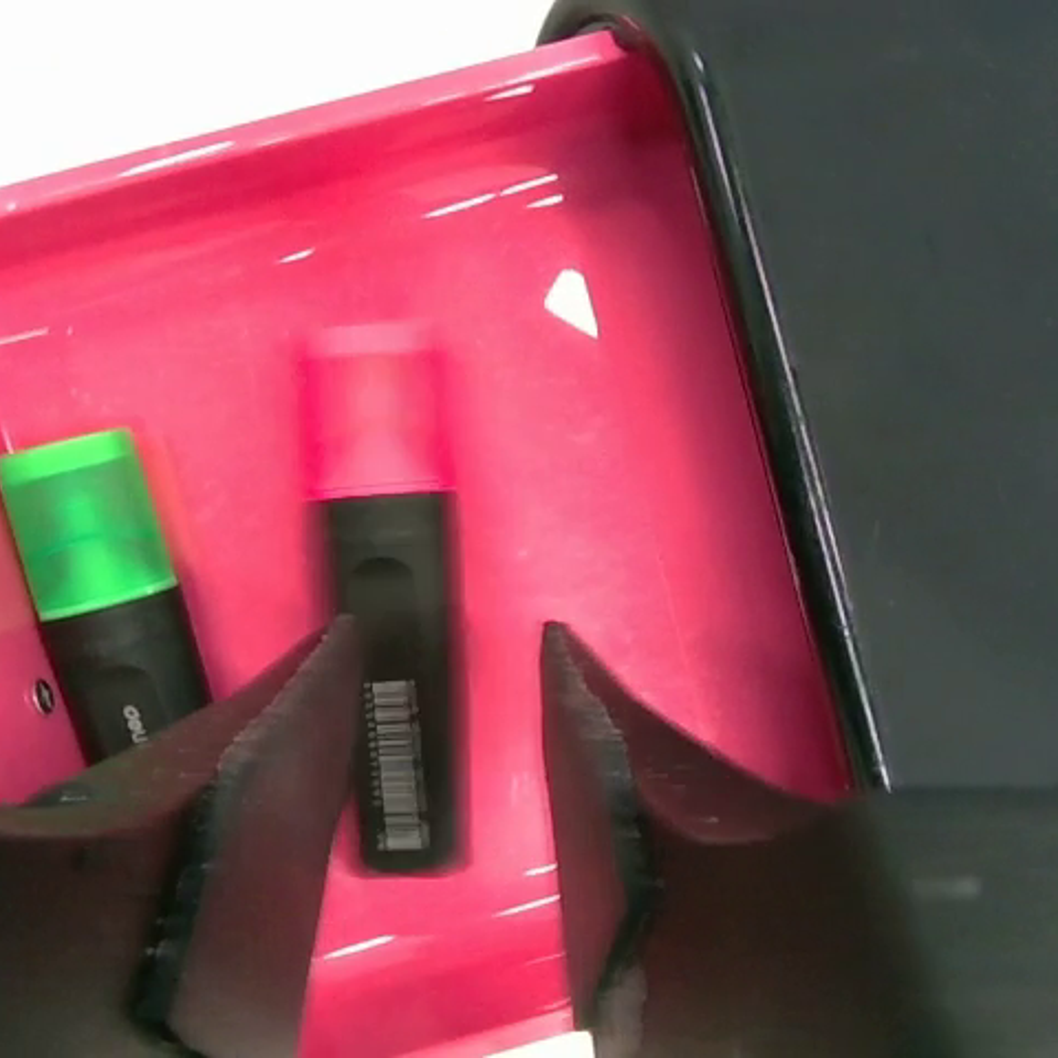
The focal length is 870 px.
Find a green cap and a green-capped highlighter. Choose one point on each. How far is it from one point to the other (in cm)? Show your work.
Green cap: at (78, 505), depth ≈ 16.1 cm
Green-capped highlighter: at (113, 616), depth ≈ 16.3 cm
Gap in the image plane ≈ 2.2 cm
Depth gap = 16.3 - 16.1 = 0.2 cm
Total distance = √(gap in the image plane² + depth gap²) = √(2.2² + 0.2²) = 2.2 cm
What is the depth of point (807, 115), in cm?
13.1
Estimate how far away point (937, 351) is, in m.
0.139
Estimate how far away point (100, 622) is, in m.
0.163
